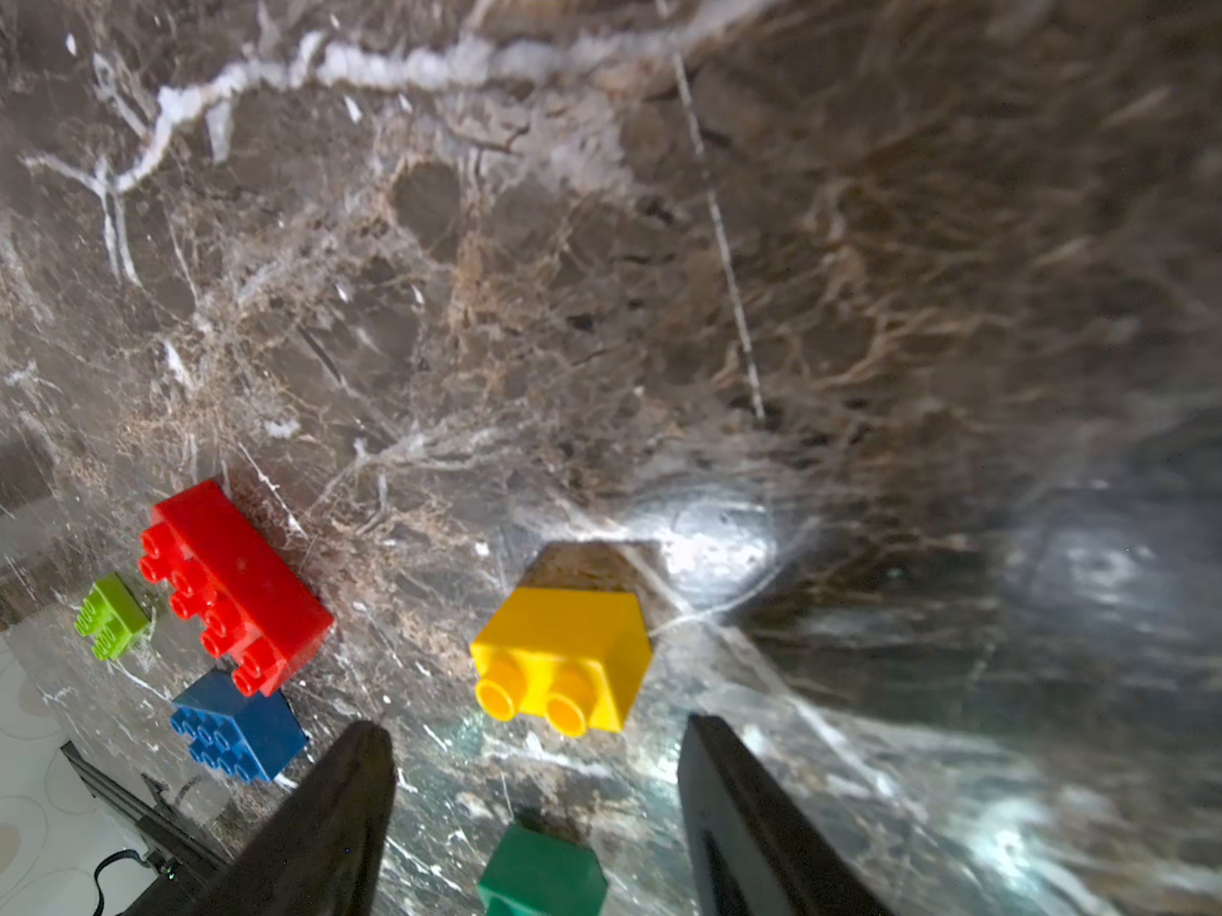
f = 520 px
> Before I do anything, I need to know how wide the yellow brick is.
36 millimetres
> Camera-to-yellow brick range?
100 millimetres
